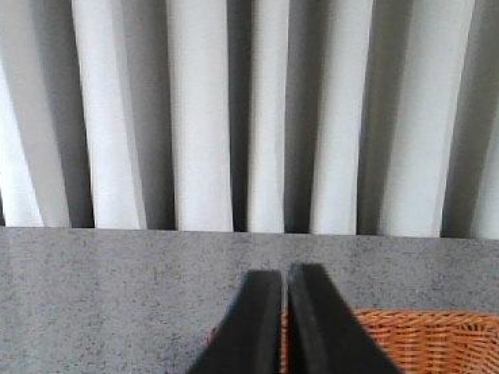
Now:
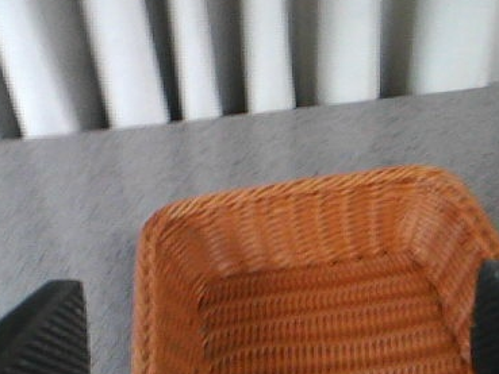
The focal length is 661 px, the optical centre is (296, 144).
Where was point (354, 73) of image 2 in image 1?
[421, 209]
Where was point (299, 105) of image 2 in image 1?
[360, 234]
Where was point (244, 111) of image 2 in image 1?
[306, 231]
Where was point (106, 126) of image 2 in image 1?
[172, 227]
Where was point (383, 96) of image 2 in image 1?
[444, 236]
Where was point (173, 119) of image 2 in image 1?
[237, 230]
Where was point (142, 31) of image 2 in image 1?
[227, 142]
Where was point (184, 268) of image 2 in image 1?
out of view
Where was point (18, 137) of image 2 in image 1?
[89, 226]
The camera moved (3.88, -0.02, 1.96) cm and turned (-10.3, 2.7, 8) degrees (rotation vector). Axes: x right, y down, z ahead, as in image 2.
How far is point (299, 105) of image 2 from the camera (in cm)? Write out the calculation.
Same point in image 1: (360, 234)
Lens distortion: small
Without the rotation = (360, 234) rotated by (10.3, -2.7, -8) degrees = (332, 107)
Disparity in x = 332 - 299 = 33 px
Pixels from centre = 332 - 296 = 36 px
Depth = (focal length × move right - pixels from centre × move ahead) / disparity = (661 × 3.88 - 36 × 1.96) / 33 = (2564.68 - 70.56) / 33 = 2494.12 / 33 = 75.6 cm
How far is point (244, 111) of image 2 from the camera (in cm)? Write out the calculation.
Same point in image 1: (306, 231)
Lens distortion: small
Without the rotation = (306, 231) rotated by (10.3, -2.7, -8) degrees = (279, 112)
Disparity in x = 279 - 244 = 35 px
Pixels from centre = 279 - 296 = -17 px
Depth = (focal length × move right - pixels from centre × move ahead) / disparity = (661 × 3.88 - (-17) × 1.96) / 35 = (2564.68 - (-33.32)) / 35 = 2598 / 35 = 74.2 cm
